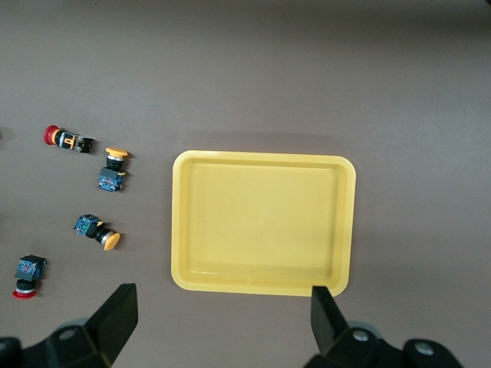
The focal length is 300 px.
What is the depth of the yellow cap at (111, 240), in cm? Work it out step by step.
Actual size: about 3.5 cm
Edges: (104, 248), (118, 234)
Size in pixels = sqrt((118 - 104)^2 + (248 - 234)^2) = 20 px
Depth = focal length * actual size / size in pixels = 300 * 3.5 / 20 = 52.5 cm
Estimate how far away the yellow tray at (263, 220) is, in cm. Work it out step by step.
Actual size: about 33.1 cm
Edges: (172, 219), (351, 227)
Size in pixels = sqrt((351 - 172)^2 + (227 - 219)^2) = 179 px
Depth = focal length * actual size / size in pixels = 300 * 33.1 / 179 = 55.5 cm
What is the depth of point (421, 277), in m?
0.572
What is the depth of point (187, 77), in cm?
55.8
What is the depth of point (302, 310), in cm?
58.7
